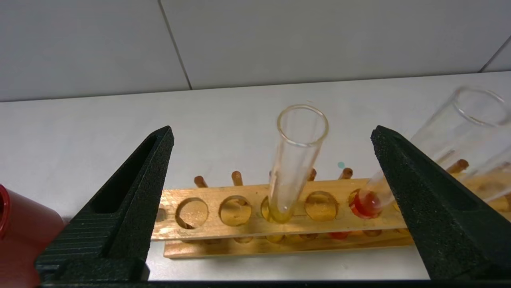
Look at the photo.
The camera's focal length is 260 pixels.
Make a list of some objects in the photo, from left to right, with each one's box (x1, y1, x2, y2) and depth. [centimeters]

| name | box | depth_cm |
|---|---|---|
| red cup | [0, 184, 65, 288] | 19.7 |
| wooden test tube rack | [152, 168, 413, 259] | 18.0 |
| glass test tube | [269, 105, 329, 223] | 9.7 |
| glass test tube | [350, 86, 511, 218] | 9.1 |
| glass test tube | [460, 146, 511, 202] | 14.2 |

